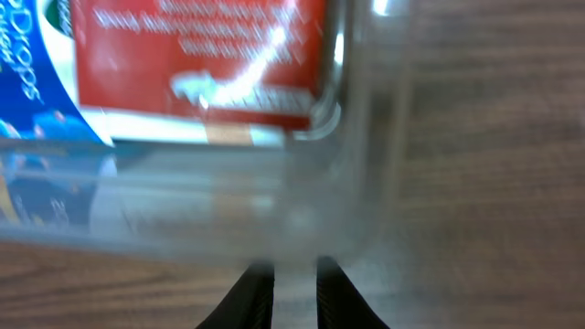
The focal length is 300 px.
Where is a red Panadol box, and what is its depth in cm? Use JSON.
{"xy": [206, 59], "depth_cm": 11.6}
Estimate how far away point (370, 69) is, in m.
0.14
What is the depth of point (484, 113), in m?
0.14
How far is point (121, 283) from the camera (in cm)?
21.0
